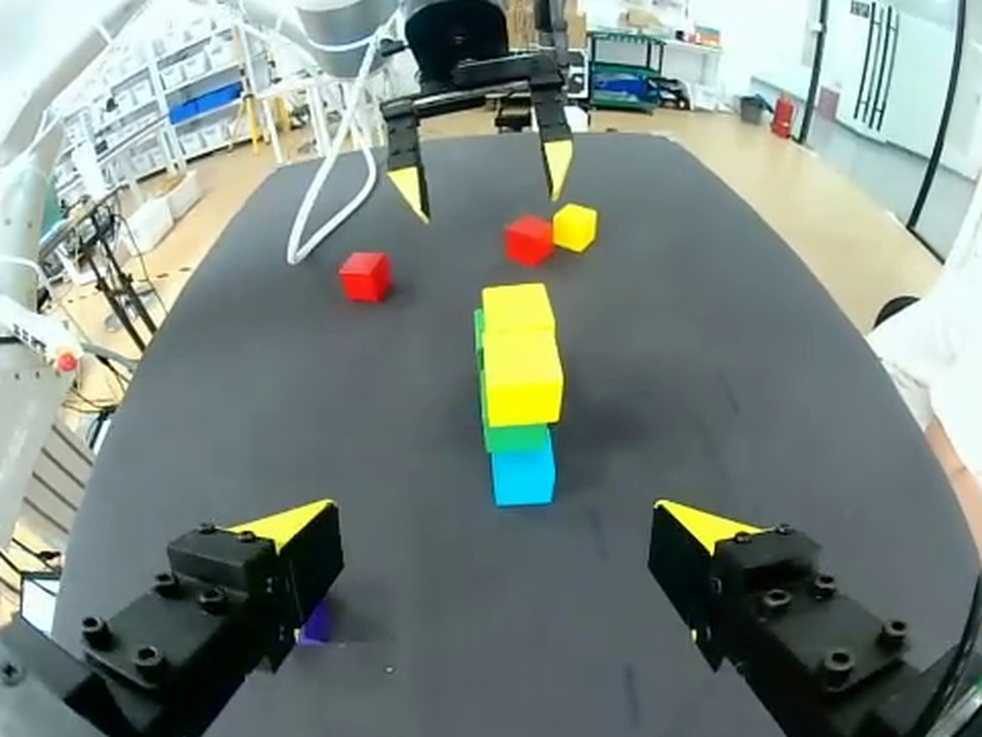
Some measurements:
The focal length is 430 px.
If the red cube at pixel (364, 274) were picked up and set down at the yellow cube at pixel (523, 362), it would have traveled across the image to the right.
Compared with the yellow cube at pixel (523, 362), the red cube at pixel (364, 274) is, in distance from the camera, farther.
